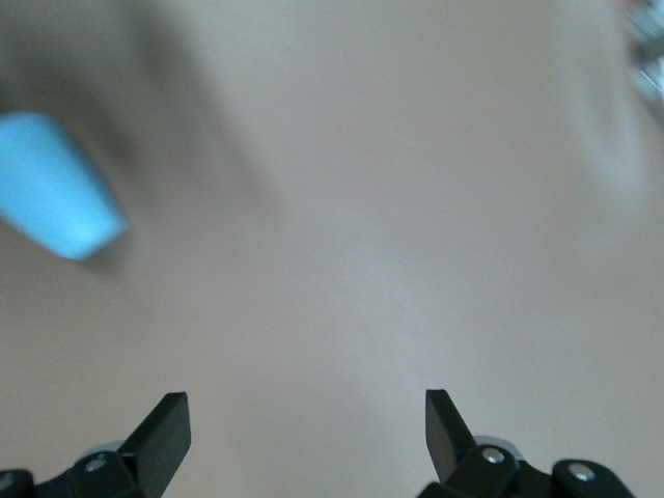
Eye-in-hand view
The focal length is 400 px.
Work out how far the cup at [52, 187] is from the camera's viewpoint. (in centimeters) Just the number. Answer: 30.1
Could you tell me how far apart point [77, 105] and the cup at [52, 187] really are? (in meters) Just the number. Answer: 0.096
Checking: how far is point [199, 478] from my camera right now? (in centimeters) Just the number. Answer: 42.6
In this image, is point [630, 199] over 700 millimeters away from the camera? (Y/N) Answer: N
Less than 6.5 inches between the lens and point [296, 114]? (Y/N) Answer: N
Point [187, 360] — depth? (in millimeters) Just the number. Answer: 403
